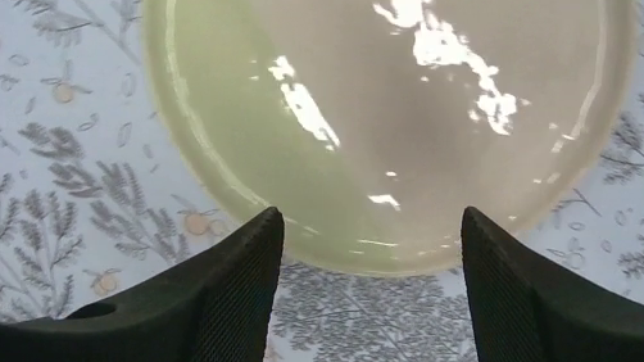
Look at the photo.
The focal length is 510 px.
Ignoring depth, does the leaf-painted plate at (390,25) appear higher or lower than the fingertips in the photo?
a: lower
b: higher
b
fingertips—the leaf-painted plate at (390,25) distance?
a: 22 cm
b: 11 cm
b
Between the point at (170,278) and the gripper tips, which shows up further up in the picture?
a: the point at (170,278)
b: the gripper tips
b
